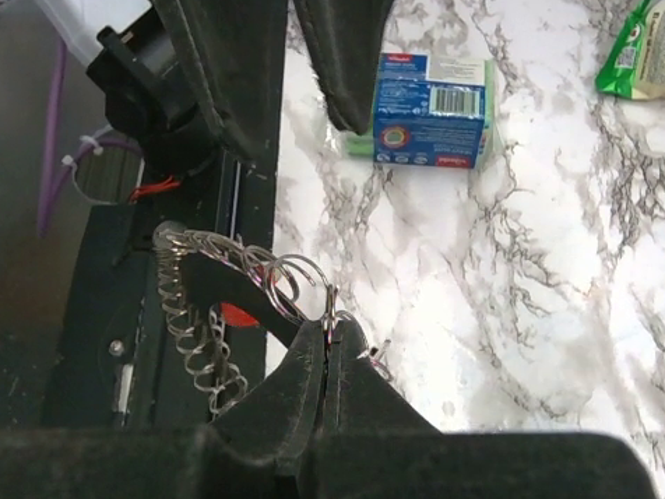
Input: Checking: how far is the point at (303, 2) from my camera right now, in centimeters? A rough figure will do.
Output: 10 centimeters
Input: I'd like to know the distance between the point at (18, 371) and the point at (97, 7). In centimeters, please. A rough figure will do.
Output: 27 centimeters
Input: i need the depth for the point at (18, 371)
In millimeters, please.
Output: 420 millimeters
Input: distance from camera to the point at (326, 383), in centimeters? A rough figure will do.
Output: 10 centimeters
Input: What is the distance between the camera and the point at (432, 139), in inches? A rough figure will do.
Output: 18 inches
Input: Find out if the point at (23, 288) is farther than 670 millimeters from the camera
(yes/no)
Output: no
